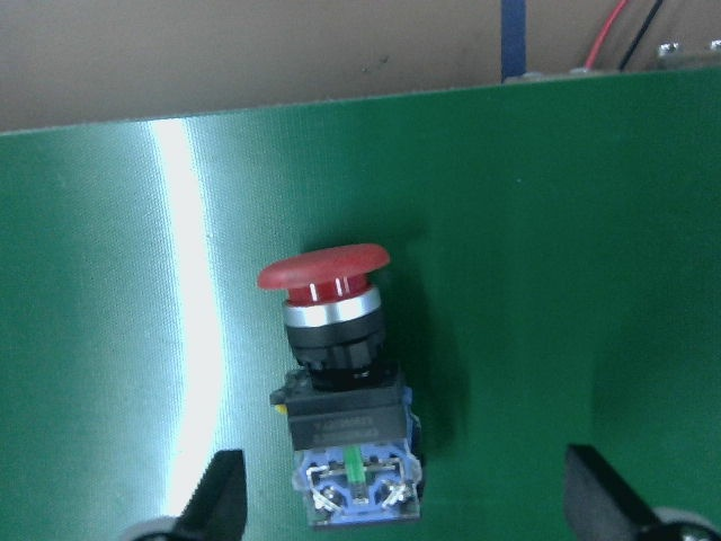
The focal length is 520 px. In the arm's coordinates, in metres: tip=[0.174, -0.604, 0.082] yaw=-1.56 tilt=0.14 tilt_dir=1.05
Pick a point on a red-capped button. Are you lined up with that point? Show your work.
Red-capped button: pixel (329, 275)
Going straight down, the gripper lands at: (401, 459)
Gap right in the picture: about -0.019 m
Gap up in the picture: about 0.057 m
Picture right, in the arm's axes = (cos(yaw), sin(yaw)) = (cos(-1.56), sin(-1.56)) = (0.011, -1.000)
Picture up, in the arm's axes = (-sin(yaw), cos(yaw)) = (1.000, 0.011)
Move = gap right * picture right + gap up * picture up = -0.019 * (0.011, -1.000) + 0.057 * (1.000, 0.011) = (0.057, 0.020) m
Target = tip + move = (0.174, -0.604) + (0.057, 0.020) = (0.231, -0.584) m
Length of the move = sqrt(0.057^2 + 0.020^2) = 0.060 m
Lined up (within 0.02 m)? 0.060 >= 0.02, so no
